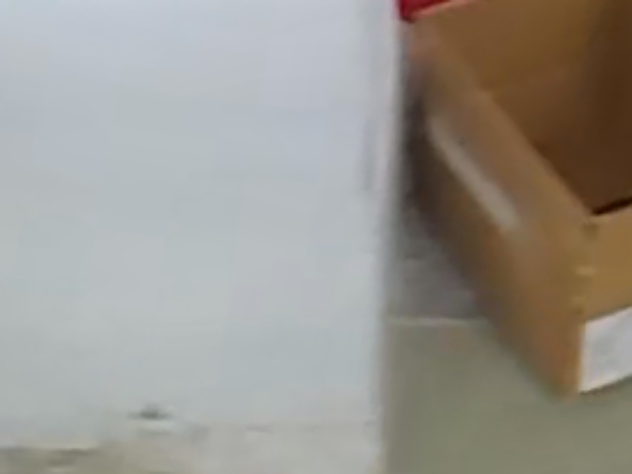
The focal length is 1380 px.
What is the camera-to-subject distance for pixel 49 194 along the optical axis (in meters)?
0.953

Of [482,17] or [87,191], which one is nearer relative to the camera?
[87,191]

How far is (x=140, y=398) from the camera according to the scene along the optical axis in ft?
3.887

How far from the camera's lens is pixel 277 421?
1186 millimetres

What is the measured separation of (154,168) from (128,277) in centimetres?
10.9

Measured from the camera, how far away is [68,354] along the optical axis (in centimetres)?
109.8

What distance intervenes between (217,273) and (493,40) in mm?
507

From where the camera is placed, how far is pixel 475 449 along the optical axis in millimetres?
1299

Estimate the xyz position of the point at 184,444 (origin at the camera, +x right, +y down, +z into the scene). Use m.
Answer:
(-0.118, 0.187, 1.233)

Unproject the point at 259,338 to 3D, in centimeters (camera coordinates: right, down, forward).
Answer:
(-4.5, 8.0, 109.3)

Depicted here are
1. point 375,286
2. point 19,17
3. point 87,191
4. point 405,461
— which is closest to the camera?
point 19,17

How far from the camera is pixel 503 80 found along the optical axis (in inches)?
55.46

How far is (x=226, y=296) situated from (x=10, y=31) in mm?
283

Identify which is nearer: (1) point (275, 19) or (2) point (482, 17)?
(1) point (275, 19)

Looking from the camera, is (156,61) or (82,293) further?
(82,293)

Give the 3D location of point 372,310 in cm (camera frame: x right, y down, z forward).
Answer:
(4.5, 5.8, 109.7)

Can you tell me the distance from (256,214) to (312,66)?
12.7cm

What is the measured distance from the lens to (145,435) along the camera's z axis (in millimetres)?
1223

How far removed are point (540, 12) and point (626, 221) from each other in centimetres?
30.6

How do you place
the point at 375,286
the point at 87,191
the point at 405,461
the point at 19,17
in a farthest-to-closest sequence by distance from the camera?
the point at 405,461, the point at 375,286, the point at 87,191, the point at 19,17

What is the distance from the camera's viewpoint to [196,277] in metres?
1.029

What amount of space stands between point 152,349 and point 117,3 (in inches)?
13.10

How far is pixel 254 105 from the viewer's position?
93.0cm
